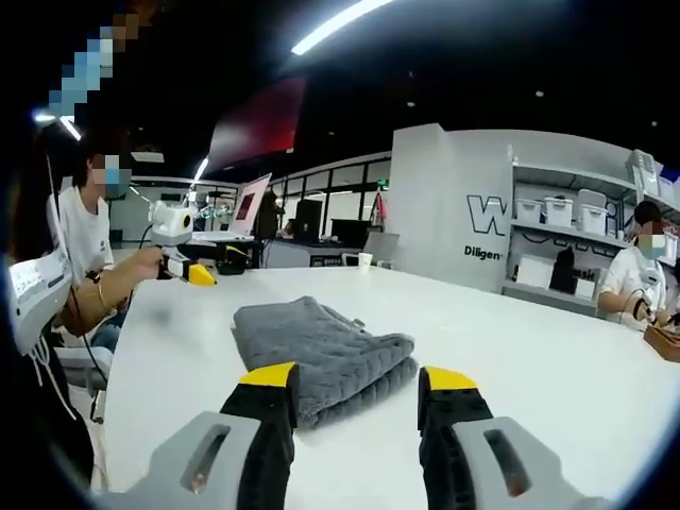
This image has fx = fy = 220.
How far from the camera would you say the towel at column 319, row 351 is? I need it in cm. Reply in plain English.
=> Somewhere near 26.0 cm.
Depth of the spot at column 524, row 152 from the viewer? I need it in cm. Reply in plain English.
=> Its depth is about 185.7 cm.
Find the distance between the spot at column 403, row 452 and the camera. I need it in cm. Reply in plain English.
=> I'd say 14.1 cm.
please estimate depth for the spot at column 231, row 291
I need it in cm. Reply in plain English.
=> Somewhere near 53.1 cm.
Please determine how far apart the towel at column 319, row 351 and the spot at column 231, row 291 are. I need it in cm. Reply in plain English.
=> About 39.1 cm apart.
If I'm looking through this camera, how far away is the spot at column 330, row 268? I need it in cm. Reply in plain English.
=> About 110.6 cm.
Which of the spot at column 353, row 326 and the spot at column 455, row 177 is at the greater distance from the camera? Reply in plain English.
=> The farther one is the spot at column 455, row 177.
